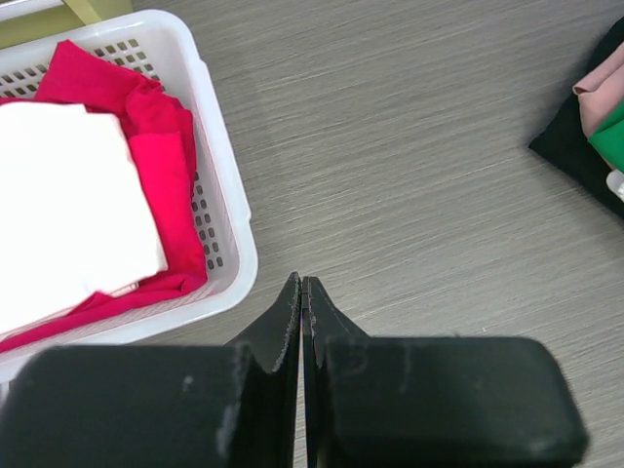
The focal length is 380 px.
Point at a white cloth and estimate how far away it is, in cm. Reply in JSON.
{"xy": [79, 236], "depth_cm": 33.6}
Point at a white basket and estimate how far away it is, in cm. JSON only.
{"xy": [150, 41], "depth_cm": 33.4}
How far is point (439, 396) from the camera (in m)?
0.032
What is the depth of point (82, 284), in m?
0.341
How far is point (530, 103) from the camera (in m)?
0.417
